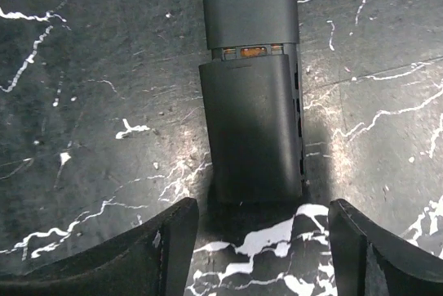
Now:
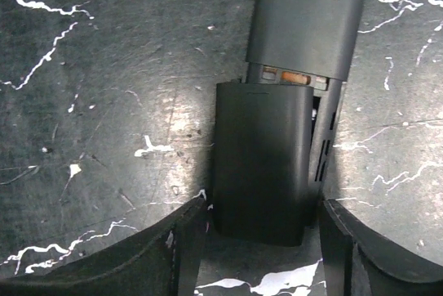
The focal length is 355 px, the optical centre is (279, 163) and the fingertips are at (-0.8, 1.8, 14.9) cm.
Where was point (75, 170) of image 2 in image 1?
[65, 158]
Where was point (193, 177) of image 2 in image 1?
[170, 151]
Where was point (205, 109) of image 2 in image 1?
[172, 88]
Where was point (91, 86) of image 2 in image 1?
[71, 80]
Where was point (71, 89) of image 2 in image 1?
[53, 85]
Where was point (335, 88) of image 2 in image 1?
[291, 54]
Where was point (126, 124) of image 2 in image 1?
[105, 111]
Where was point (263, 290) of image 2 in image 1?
[247, 250]
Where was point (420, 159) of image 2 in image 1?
[373, 110]
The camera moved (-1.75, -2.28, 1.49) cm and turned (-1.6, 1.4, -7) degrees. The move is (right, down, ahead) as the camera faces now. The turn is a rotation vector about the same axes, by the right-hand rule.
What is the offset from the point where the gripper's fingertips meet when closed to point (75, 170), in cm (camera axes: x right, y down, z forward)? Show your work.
Same point in image 1: (65, 158)
Lens distortion: small
With the camera's turn undone = (65, 158) rotated by (1.6, -1.4, 7) degrees = (55, 121)
Shift in y = 121 - 170 = -49 px
Pixels from centre = 121 - 163 = -42 px
Depth = (focal length × move down - pixels from centre × move ahead) / shift = (355 × (-2.28) - (-42) × 1.49) / (-49) = (-809.4 - (-62.58)) / (-49) = -746.82 / (-49) = 15.2 cm
Right of the camera = (x - centre x) × depth / focal length = (75 - 279) × 15.2 / 355 = -8.7 cm
Down from the camera = (y - centre y) × depth / focal length = (170 - 163) × 15.2 / 355 = 0.3 cm
Offset = (right, down, depth) - fingertips = (-8.7, 0.3, 15.2) - (-0.8, 1.8, 14.9) = (-7.9, -1.5, 0.3) cm
Would the fingertips close on that exact spot? no
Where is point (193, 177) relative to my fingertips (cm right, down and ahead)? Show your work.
Same point in image 1: (170, 151)
Lens distortion: small
With the camera's turn undone = (170, 151) rotated by (1.6, -1.4, 7) degrees = (163, 127)
Shift in y = 127 - 177 = -50 px
Pixels from centre = 127 - 163 = -36 px
Depth = (focal length × move down - pixels from centre × move ahead) / shift = (355 × (-2.28) - (-36) × 1.49) / (-50) = (-809.4 - (-53.64)) / (-50) = -755.76 / (-50) = 15.1 cm
Right of the camera = (x - centre x) × depth / focal length = (193 - 279) × 15.1 / 355 = -3.7 cm
Down from the camera = (y - centre y) × depth / focal length = (177 - 163) × 15.1 / 355 = 0.6 cm
Offset = (right, down, depth) - fingertips = (-3.7, 0.6, 15.1) - (-0.8, 1.8, 14.9) = (-2.9, -1.2, 0.2) cm
Would the fingertips close on that exact spot? maybe
